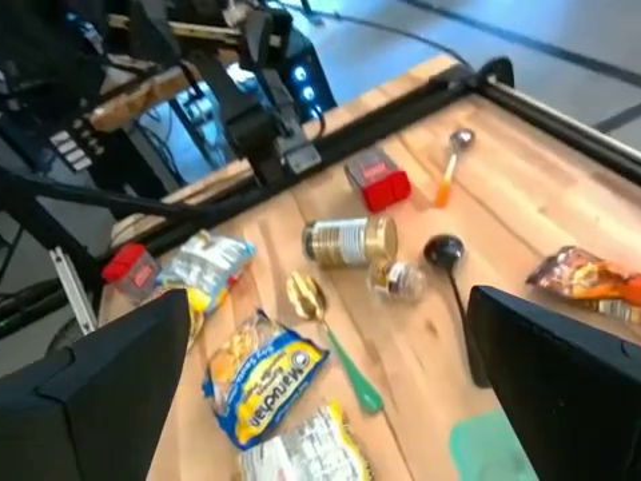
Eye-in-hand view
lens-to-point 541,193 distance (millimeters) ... 537
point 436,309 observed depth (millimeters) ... 479
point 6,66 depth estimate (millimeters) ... 1573
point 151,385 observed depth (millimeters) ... 82
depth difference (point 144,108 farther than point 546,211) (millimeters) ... 1058
